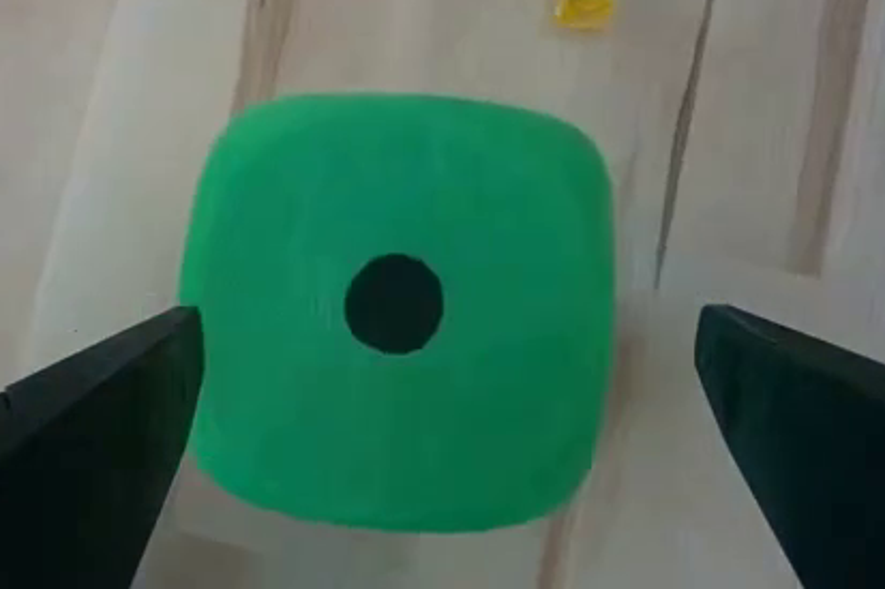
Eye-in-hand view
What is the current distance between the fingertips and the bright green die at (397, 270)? 1.7 centimeters
